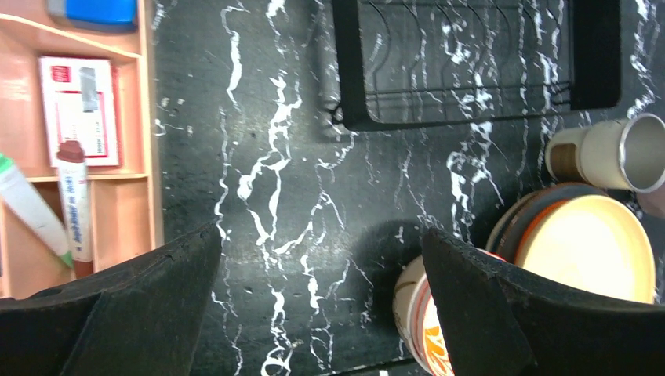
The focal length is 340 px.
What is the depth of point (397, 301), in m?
0.30
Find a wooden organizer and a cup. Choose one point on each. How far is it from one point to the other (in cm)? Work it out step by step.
Wooden organizer: at (125, 197), depth ~ 25.1 cm
Cup: at (608, 156), depth ~ 32.9 cm
Gap across the image ~ 42.9 cm
Depth gap = 32.9 - 25.1 = 7.8 cm
Distance = sqrt(gap across the image**2 + depth gap**2) = sqrt(42.9**2 + 7.8**2) = 43.6 cm
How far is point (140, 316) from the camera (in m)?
0.09
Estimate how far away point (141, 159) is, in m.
0.23
